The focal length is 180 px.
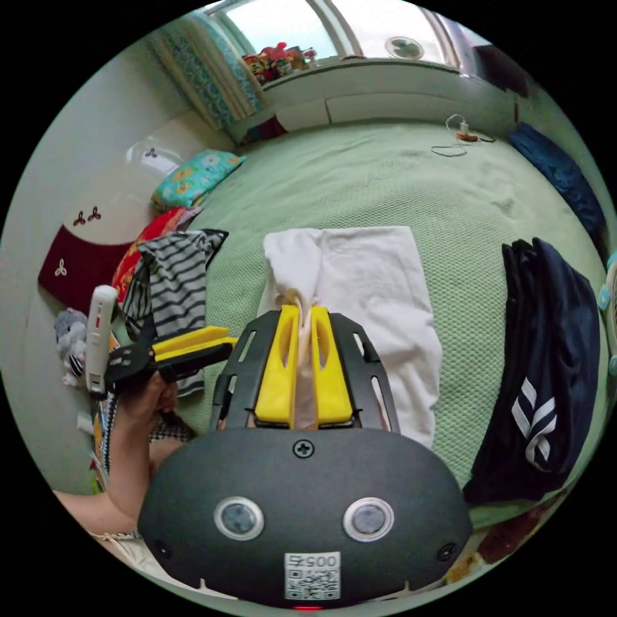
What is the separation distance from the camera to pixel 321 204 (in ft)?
1.399

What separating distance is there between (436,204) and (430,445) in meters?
0.473

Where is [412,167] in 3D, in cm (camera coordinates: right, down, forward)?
(33.2, -47.1, 41.4)

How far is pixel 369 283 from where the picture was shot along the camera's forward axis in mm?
297

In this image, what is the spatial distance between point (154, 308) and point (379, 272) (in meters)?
0.571

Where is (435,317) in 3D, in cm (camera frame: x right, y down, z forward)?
(18.8, 0.8, 23.2)

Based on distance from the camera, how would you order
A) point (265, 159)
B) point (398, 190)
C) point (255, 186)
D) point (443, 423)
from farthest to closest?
1. point (265, 159)
2. point (255, 186)
3. point (398, 190)
4. point (443, 423)

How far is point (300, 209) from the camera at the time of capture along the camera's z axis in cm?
44.5

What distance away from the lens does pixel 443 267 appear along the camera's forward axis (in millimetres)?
253

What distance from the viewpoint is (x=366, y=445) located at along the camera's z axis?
0.149ft

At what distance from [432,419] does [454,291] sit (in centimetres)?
19.5

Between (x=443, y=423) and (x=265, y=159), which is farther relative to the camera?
(x=265, y=159)

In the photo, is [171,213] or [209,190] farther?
[209,190]

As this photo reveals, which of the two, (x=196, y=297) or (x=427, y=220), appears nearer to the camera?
(x=427, y=220)

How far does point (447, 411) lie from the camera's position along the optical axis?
17.7 centimetres

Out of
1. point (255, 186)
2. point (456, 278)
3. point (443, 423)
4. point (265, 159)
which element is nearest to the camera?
point (443, 423)

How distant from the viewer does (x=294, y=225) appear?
42.4 cm

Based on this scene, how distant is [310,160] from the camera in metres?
0.614

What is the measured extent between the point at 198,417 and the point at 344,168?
849 mm

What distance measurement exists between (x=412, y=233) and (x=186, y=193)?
1167 millimetres

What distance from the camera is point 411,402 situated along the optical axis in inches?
7.98

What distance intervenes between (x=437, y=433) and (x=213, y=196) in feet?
4.218

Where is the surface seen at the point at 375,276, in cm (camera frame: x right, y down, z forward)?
(11.3, -6.2, 29.6)
